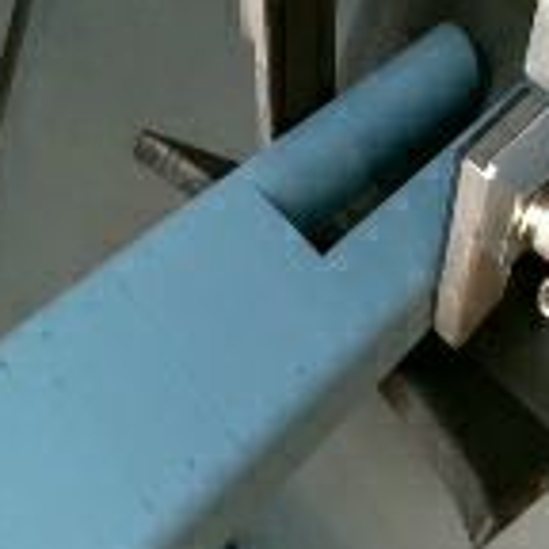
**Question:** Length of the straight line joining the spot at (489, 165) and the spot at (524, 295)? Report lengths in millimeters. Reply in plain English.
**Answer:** That's roughly 67 millimeters.

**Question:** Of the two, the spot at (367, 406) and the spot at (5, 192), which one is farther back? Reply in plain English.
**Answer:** The spot at (5, 192) sits farther back.

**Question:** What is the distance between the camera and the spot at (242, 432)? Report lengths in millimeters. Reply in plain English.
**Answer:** Depth: 118 millimeters.

